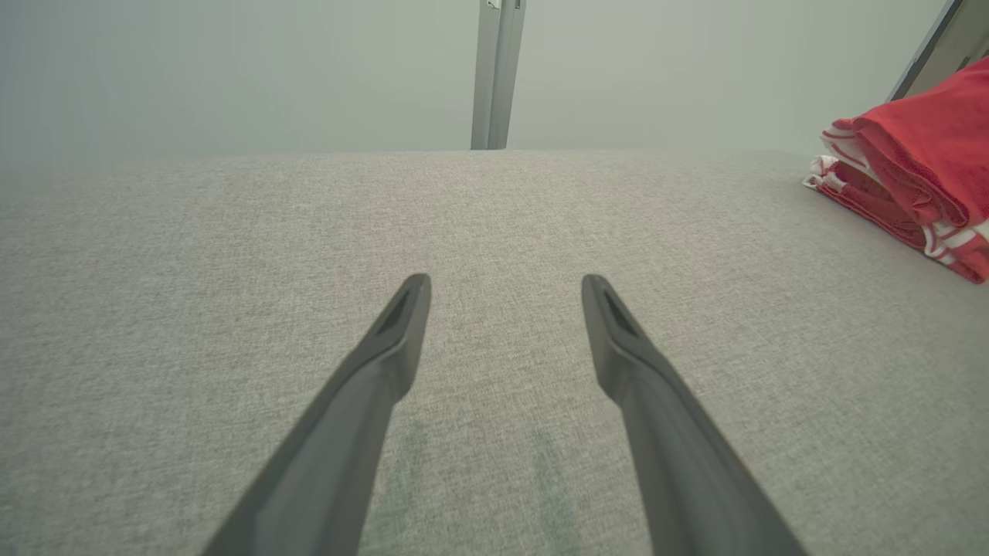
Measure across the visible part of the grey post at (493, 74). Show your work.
Physical size ≈ 6.6 cm
Endpoints: (475, 73), (515, 76)
Size in the image = √((515 - 475)² + (76 - 73)²) = 40 px
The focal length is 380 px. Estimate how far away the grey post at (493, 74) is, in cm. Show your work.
Depth = focal length · physical size / size in the image = 380 · 6.6 / 40 = 62.7 cm
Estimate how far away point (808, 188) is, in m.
0.37
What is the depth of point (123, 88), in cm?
44.7
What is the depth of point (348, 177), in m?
0.27
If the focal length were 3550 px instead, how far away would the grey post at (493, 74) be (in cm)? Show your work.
Depth = focal length · physical size / size in the image = 3550 · 6.6 / 40 = 585.8 cm
